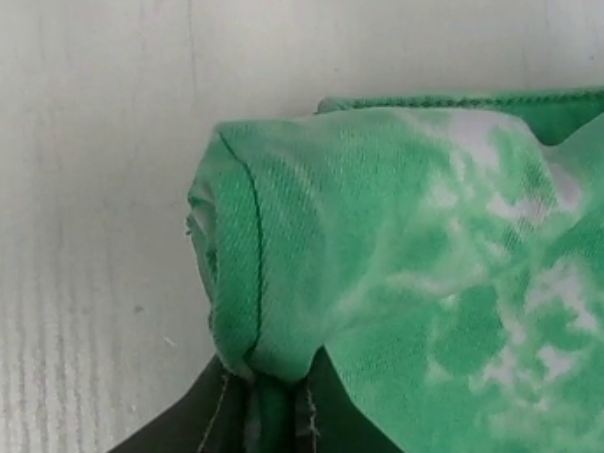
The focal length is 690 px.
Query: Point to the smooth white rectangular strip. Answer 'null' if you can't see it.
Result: null
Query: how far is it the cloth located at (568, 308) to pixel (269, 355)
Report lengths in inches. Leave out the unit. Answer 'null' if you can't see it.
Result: 4.2
